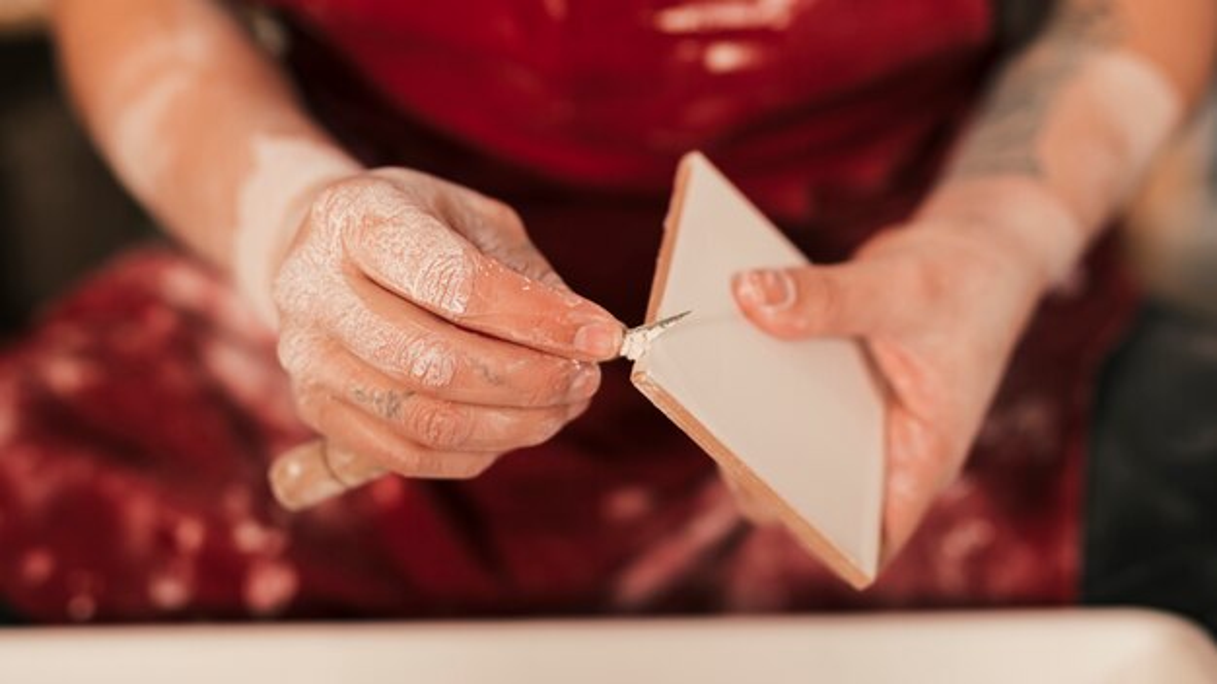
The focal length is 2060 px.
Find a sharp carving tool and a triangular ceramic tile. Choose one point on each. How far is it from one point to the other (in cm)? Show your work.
Sharp carving tool: pixel (356, 471), depth ≈ 61.2 cm
Triangular ceramic tile: pixel (764, 379), depth ≈ 61.5 cm
Difference across the image ≈ 12.5 cm
Depth difference = 61.5 − 61.2 = 0.3 cm
Total distance = √(difference across the image² + depth difference²) = √(12.5² + 0.3²) = 12.5 cm
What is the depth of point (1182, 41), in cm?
80.1
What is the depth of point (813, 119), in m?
0.81
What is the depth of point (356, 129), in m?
0.83
